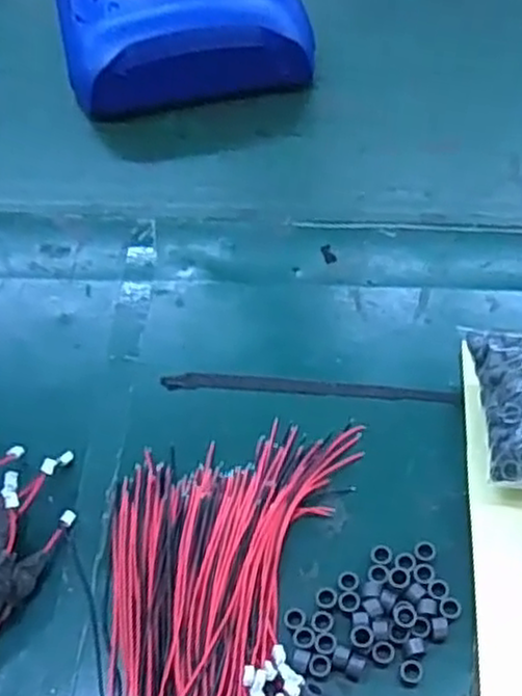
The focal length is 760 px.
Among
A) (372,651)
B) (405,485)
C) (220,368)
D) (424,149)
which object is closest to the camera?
(372,651)

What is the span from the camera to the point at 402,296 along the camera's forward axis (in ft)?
1.493

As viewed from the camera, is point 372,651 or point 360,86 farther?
point 360,86

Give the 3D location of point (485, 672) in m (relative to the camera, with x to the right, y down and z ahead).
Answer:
(0.098, 0.142, 0.311)

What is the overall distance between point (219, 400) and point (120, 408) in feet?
0.175

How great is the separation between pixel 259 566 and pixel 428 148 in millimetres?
326

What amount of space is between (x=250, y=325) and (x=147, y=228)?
0.331 feet

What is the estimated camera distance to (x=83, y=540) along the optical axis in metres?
0.370

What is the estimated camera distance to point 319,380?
0.425m

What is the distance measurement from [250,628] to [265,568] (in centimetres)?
3.1

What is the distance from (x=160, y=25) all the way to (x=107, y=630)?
1.281 feet

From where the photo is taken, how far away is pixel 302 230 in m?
0.492

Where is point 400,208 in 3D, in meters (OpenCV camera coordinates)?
(0.090, -0.088, 0.503)

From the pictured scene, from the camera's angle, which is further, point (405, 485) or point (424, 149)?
point (424, 149)

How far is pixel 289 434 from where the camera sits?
1.313 ft

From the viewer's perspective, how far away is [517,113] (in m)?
0.557

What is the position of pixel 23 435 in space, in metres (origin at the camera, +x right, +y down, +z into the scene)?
(-0.122, 0.046, 0.405)

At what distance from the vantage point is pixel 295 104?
0.568 meters

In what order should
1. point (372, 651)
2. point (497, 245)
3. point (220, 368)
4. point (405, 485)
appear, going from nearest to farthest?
point (372, 651)
point (405, 485)
point (220, 368)
point (497, 245)

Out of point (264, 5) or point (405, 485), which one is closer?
point (405, 485)

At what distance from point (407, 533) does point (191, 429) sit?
127 mm

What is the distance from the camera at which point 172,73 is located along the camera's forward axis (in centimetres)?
54.0

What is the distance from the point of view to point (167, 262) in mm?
482
